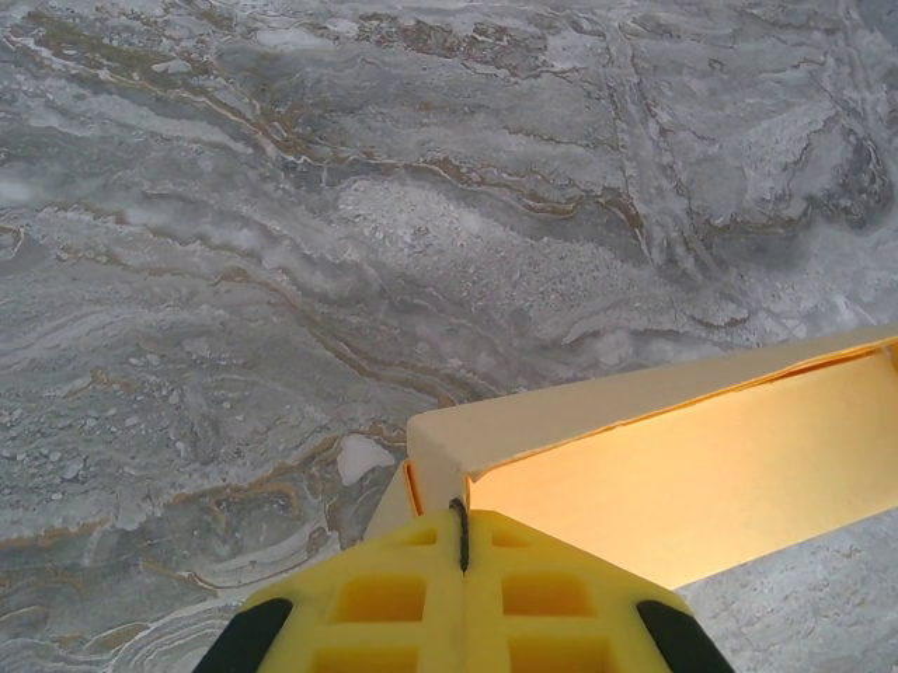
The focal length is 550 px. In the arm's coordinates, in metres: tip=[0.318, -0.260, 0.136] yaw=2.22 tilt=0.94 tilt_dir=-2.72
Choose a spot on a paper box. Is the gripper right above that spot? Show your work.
Paper box: at (787, 424)
Going straight down, the gripper lands at: (363, 576)
Error right in the picture ≈ 0.088 m
Error up in the picture ≈ 0.032 m
Picture right, in the arm's axes = (cos(yaw), sin(yaw)) = (cos(2.22), sin(2.22)) = (-0.605, 0.797)
Picture up, in the arm's axes = (-sin(yaw), cos(yaw)) = (-0.797, -0.605)
Move = error right × picture right + error up × picture up = 0.088 × (-0.605, 0.797) + 0.032 × (-0.797, -0.605) = (-0.079, 0.051) m
Target = tip + move = (0.318, -0.260) + (-0.079, 0.051) = (0.239, -0.209) m
Length of the move = √((-0.079)² + 0.051²) = 0.094 m
Lined up (within 0.02 m)? 0.094 ≥ 0.02, so no
